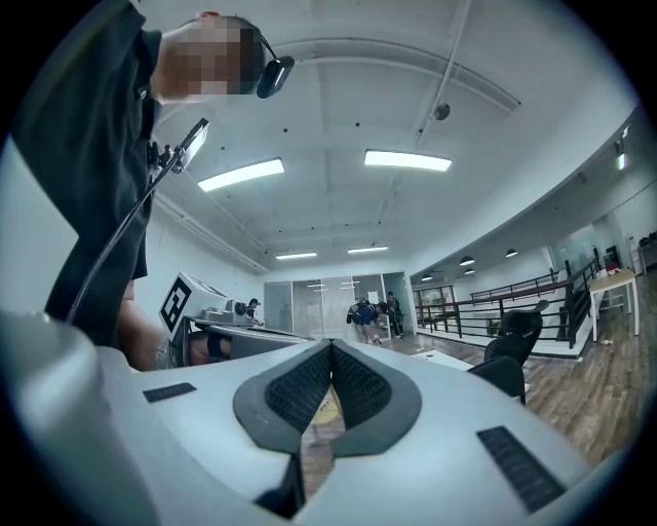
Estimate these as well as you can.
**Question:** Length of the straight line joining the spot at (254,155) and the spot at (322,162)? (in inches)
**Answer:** 47.2 in

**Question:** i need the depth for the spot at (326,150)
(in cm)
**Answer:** 225.3 cm

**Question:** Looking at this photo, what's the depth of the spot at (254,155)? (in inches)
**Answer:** 83.7 in

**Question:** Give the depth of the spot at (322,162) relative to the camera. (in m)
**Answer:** 2.505 m

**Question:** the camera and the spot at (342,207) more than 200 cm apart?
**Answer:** yes

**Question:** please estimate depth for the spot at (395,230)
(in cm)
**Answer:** 514.8 cm

